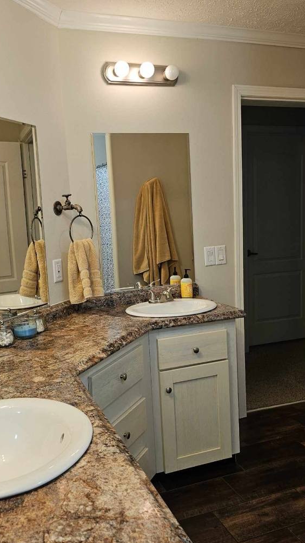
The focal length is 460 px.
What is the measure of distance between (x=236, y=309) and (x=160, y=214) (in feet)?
2.49

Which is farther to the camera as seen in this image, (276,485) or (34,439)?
(276,485)

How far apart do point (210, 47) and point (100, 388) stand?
2.17 meters

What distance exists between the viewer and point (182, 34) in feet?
9.03

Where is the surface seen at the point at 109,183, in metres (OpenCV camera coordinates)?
(-0.25, -0.51, 2.68)

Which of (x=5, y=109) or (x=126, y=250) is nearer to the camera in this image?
(x=5, y=109)

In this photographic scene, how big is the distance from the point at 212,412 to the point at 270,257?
2525 mm

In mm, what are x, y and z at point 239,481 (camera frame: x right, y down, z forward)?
(446, 1071, 2372)

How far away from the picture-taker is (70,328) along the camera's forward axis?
2.22 m

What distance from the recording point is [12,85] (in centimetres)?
214

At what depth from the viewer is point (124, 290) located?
2772 millimetres

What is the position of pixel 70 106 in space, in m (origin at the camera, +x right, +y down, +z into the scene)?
(-0.46, -0.91, 2.56)

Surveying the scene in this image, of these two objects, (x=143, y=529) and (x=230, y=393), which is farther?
(x=230, y=393)

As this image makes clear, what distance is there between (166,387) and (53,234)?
1003mm

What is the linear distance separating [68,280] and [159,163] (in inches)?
35.3

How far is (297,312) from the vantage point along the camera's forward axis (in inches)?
189

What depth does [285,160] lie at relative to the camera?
4565mm

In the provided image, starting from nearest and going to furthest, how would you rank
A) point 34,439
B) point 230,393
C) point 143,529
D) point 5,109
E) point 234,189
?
point 143,529 < point 34,439 < point 5,109 < point 230,393 < point 234,189

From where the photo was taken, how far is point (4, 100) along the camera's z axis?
6.83 feet

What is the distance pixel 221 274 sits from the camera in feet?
9.91

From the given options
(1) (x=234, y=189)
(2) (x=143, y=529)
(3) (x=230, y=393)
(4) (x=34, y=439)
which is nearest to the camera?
(2) (x=143, y=529)

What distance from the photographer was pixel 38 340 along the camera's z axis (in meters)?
2.03

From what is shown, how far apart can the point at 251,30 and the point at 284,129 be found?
1.77 m
